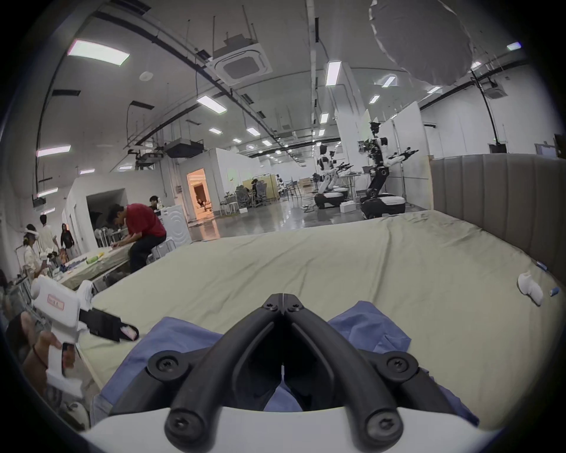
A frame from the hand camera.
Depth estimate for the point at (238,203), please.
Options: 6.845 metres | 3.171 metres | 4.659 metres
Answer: 6.845 metres
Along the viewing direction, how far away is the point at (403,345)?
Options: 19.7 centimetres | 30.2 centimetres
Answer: 19.7 centimetres
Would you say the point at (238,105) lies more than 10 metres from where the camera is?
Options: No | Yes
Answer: No
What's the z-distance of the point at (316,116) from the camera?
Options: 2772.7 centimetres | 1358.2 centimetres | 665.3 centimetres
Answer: 665.3 centimetres
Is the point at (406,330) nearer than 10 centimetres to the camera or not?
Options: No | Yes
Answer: No
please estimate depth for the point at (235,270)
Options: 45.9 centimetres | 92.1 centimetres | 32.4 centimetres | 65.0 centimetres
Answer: 65.0 centimetres
